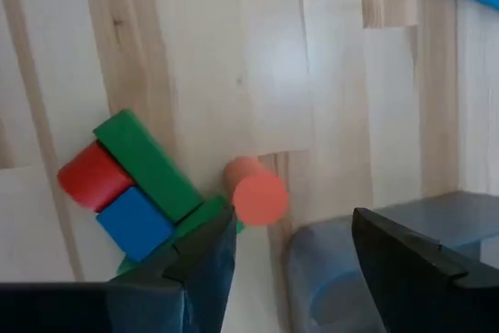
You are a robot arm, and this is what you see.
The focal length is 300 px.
Prompt: Determine the physical width of the green block at <122, 134>. Report lengths in cm.
Response: approx. 2.3 centimetres

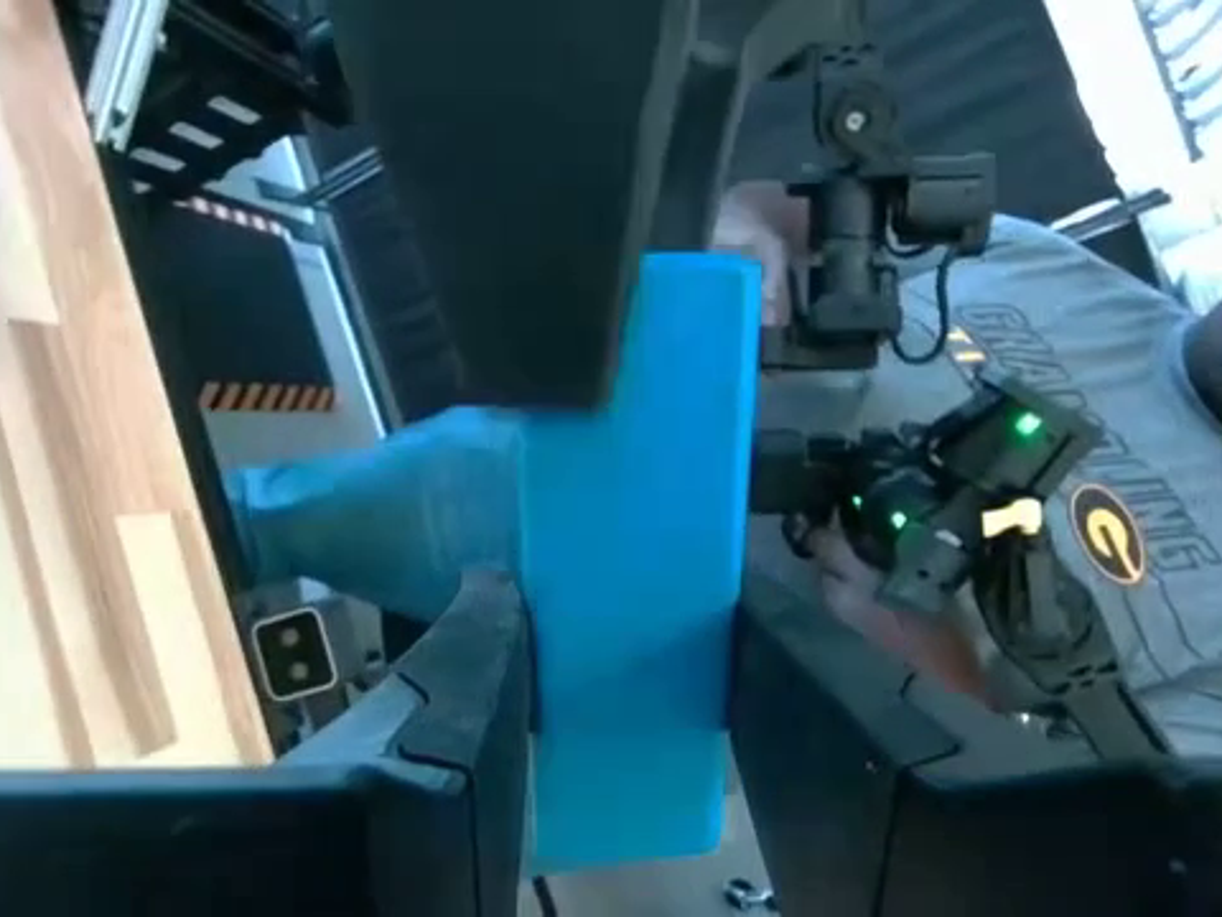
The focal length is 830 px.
Prompt: Determine the physical width of the blue block at <630, 469>. Report lengths in cm.
Response: approx. 2.4 centimetres

